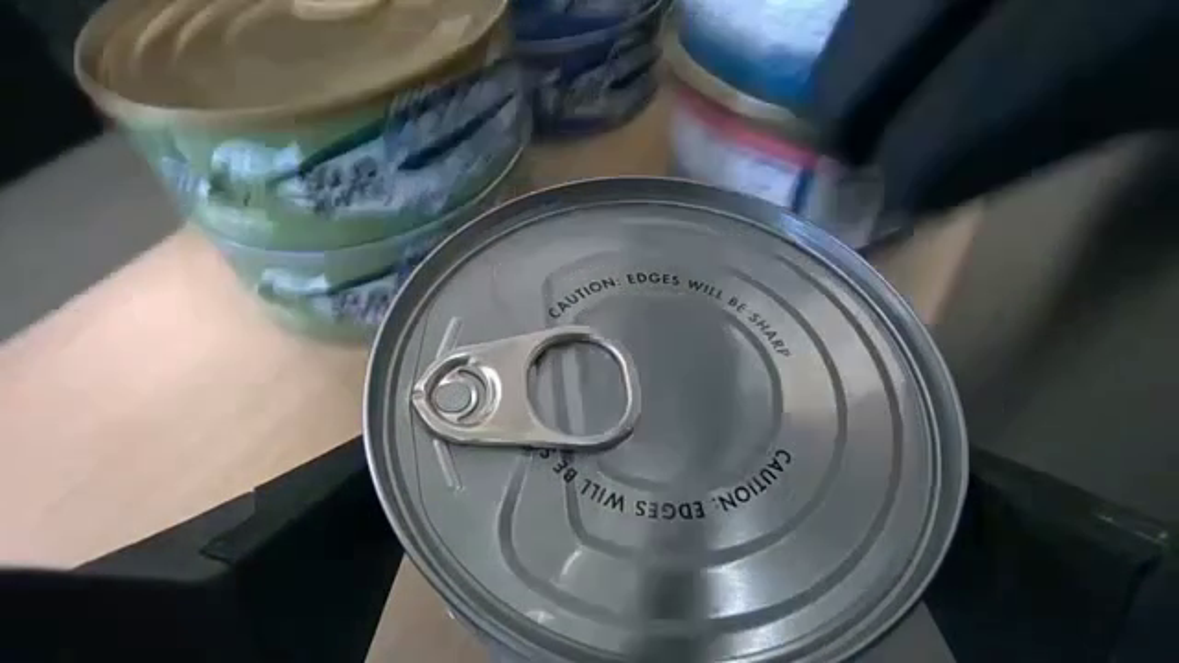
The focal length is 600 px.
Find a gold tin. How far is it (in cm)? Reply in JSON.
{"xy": [303, 83], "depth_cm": 10.9}
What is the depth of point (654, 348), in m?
0.09
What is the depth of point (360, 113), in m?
0.10
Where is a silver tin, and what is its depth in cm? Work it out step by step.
Position in the image: (665, 415)
Edge pixels: (363, 419), (962, 419)
Span in pixels = 962 - 363 = 599 px
True span ≈ 8.5 cm
Distance = focal length * true span / span in pixels = 600 * 8.5 / 599 = 8.5 cm
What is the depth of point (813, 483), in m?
0.08
